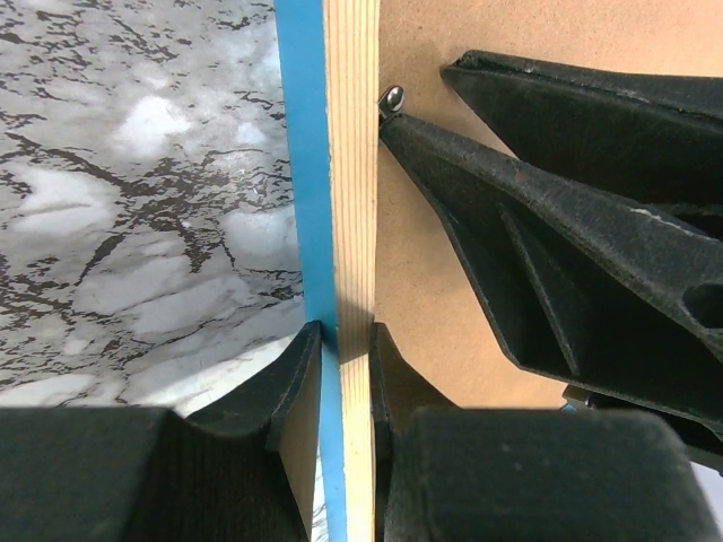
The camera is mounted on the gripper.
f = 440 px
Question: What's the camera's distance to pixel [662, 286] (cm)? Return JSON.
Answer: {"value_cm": 7.6}

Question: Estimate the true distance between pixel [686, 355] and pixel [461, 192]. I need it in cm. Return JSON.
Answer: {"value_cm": 6.0}

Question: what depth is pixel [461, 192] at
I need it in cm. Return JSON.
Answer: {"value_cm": 10.8}

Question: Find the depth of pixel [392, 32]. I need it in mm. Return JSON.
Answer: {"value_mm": 109}

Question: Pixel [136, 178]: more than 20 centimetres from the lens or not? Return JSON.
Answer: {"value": false}

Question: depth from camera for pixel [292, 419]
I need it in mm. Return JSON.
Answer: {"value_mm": 76}

